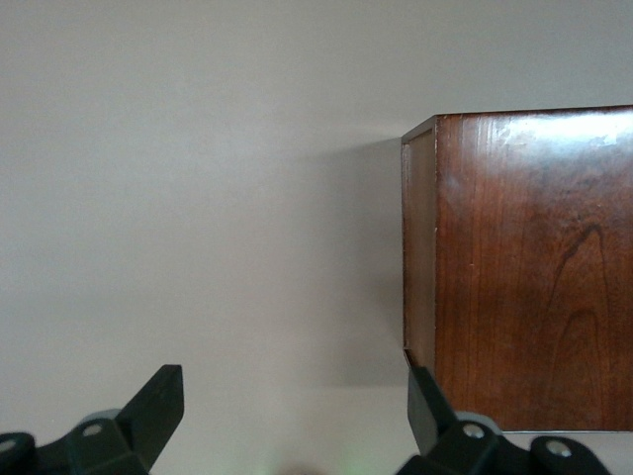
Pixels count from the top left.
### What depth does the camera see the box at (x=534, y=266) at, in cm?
approx. 39 centimetres

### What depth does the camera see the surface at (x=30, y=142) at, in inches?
approx. 24 inches

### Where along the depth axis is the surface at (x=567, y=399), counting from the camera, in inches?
approx. 16 inches

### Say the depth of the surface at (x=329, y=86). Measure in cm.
approx. 58 centimetres

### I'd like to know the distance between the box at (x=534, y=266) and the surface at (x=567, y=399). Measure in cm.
approx. 15 centimetres

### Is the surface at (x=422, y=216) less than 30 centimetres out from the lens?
no

